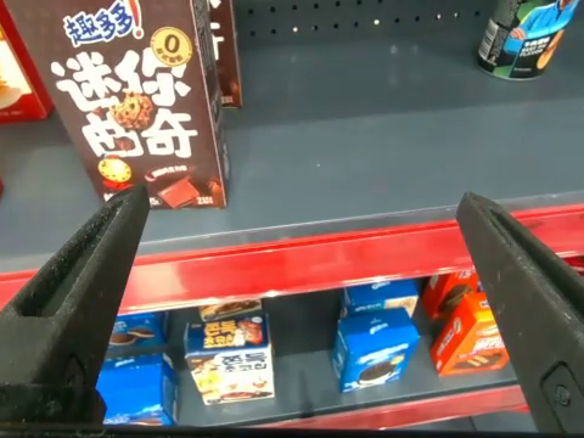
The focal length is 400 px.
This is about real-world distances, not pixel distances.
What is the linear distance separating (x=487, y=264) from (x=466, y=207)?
1.9 centimetres

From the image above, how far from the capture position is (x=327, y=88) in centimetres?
39.8

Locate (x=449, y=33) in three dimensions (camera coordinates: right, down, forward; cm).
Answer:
(18.5, -21.9, 48.0)

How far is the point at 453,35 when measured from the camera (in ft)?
1.57

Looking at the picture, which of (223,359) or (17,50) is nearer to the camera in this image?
(17,50)

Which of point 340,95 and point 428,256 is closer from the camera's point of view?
point 428,256

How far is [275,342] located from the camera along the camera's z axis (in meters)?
0.63

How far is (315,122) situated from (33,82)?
0.823ft

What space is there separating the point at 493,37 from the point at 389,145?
175mm

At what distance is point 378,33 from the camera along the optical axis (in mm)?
477

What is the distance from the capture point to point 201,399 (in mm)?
572

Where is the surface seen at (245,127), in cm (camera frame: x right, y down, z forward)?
(-4.2, -8.1, 35.2)

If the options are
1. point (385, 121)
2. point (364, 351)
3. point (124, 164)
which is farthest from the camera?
point (364, 351)

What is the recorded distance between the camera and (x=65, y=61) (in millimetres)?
202

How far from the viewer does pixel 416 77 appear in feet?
1.36

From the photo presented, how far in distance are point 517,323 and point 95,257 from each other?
0.10 meters

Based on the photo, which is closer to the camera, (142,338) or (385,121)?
(385,121)

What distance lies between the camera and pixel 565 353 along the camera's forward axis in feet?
0.27

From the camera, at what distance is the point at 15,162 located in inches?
12.34

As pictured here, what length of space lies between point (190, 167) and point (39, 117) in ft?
0.67

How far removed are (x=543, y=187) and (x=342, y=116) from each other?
16.9 centimetres

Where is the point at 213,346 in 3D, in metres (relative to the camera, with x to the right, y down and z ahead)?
(-0.095, 0.154, 0.476)

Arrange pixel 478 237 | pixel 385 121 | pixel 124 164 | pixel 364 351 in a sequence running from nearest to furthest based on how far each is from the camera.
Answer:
pixel 478 237
pixel 124 164
pixel 385 121
pixel 364 351
